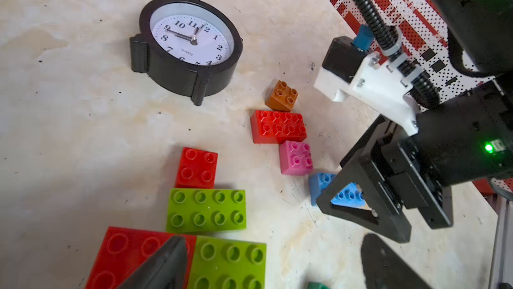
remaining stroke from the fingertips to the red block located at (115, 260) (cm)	1.0
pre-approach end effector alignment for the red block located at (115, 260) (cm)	left by 8.2 and down by 2.4
